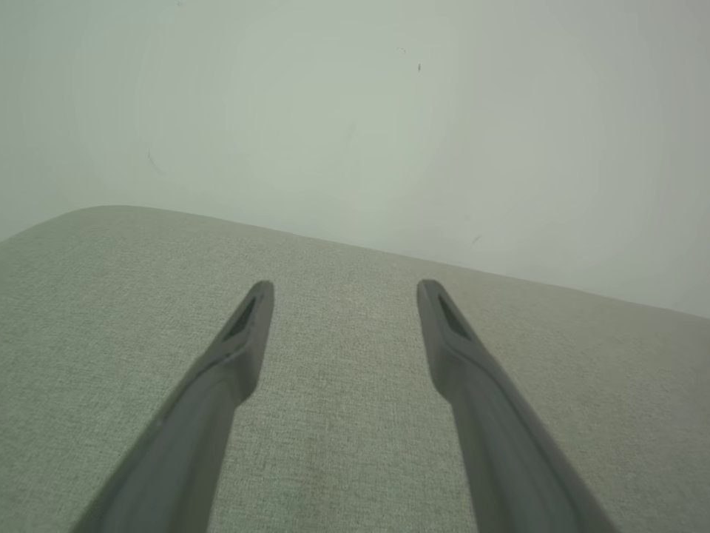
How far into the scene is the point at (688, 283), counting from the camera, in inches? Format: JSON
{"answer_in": 28.0}

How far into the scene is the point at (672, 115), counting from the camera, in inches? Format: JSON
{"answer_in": 22.9}

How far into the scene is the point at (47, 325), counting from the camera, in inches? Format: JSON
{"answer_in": 9.5}

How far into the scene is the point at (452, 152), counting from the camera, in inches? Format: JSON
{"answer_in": 23.5}

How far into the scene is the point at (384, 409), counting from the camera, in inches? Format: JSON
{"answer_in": 9.3}

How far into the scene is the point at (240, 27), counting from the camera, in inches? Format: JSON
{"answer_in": 20.3}

